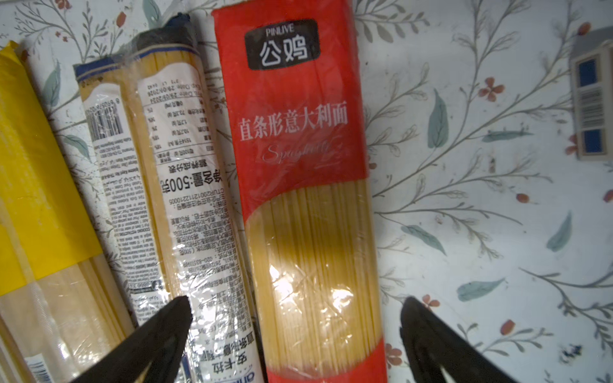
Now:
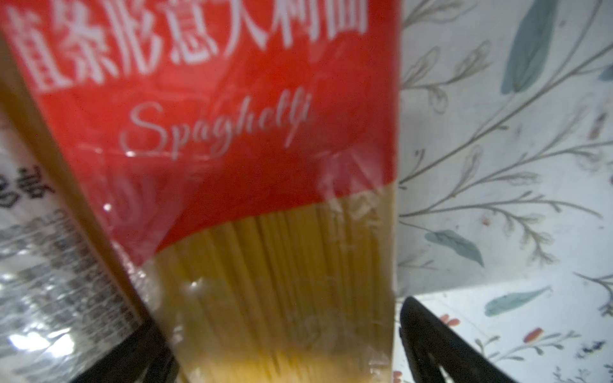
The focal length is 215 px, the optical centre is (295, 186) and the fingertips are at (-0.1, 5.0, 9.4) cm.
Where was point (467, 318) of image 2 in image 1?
[445, 301]
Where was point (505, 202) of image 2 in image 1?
[448, 209]
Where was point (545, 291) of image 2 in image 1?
[502, 283]
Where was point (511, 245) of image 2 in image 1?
[462, 240]
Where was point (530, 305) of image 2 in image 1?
[493, 294]
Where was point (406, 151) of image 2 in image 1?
[381, 174]
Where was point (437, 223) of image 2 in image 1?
[407, 220]
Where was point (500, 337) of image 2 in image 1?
[478, 325]
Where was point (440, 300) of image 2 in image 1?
[420, 281]
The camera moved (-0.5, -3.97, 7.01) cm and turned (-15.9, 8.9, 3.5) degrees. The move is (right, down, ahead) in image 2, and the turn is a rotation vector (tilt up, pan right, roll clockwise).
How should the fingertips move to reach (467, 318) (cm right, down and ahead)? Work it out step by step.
In image 1: (445, 301)
Lens distortion: small
With the camera's turn undone = (445, 301) rotated by (15.9, -8.9, -3.5) degrees = (393, 220)
Parallax in y = 220 − 318 = -98 px
Pixels from centre = 220 − 186 = 34 px
Depth = (focal length × move down − pixels from centre × move ahead) ÷ parallax = (215 × (-3.97) − 34 × 7.01) ÷ (-98) = (-853.55 − 238.34) ÷ (-98) = -1091.89 ÷ (-98) = 11.1 cm
Right of the camera ≈ 9.0 cm
Down from the camera ≈ 6.4 cm
Offset = (right, down, depth) − fingertips = (9.0, 6.4, 11.1) − (-0.1, 5.0, 9.4) = (9.1, 1.4, 1.7) cm
Between the fingers? no
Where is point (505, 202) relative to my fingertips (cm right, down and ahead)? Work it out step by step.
In image 1: (448, 209)
Lens distortion: small
With the camera's turn undone = (448, 209) rotated by (15.9, -8.9, -3.5) degrees = (403, 142)
Parallax in x = 403 − 505 = -102 px
Pixels from centre = 403 − 295 = 108 px
Depth = (focal length × move right − pixels from centre × move ahead) ÷ parallax = (215 × (-0.5) − 108 × 7.01) ÷ (-102) = (-107.5 − 757.08) ÷ (-102) = -864.58 ÷ (-102) = 8.5 cm
Right of the camera = (x − centre x) × depth ÷ focal length = (505 − 295) × 8.5 ÷ 215 = 8.3 cm
Down from the camera = (y − centre y) × depth ÷ focal length = (202 − 186) × 8.5 ÷ 215 = 0.6 cm
Offset = (right, down, depth) − fingertips = (8.3, 0.6, 8.5) − (-0.1, 5.0, 9.4) = (8.4, -4.4, -0.9) cm
Between the fingers? no
